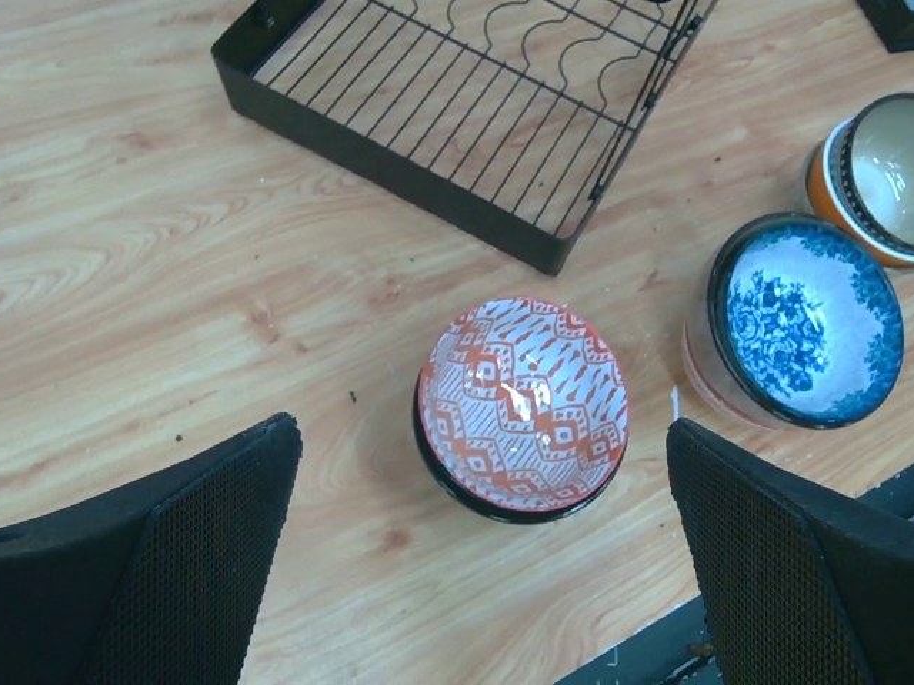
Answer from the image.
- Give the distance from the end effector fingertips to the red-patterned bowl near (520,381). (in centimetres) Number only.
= 23.0
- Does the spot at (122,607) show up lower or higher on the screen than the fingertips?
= lower
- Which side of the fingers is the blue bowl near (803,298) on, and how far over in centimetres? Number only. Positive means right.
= +20.5
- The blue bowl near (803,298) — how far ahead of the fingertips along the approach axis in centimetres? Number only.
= 20.3
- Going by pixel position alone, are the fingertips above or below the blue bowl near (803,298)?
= below
